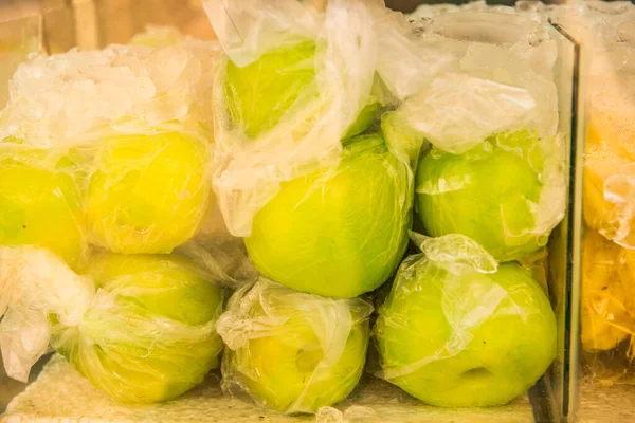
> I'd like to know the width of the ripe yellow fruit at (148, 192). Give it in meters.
0.066 m.
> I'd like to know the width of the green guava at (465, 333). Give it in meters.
0.092 m.
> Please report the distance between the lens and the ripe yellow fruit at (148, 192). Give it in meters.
0.481 m.
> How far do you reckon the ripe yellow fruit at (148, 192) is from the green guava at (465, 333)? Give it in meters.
0.176 m.
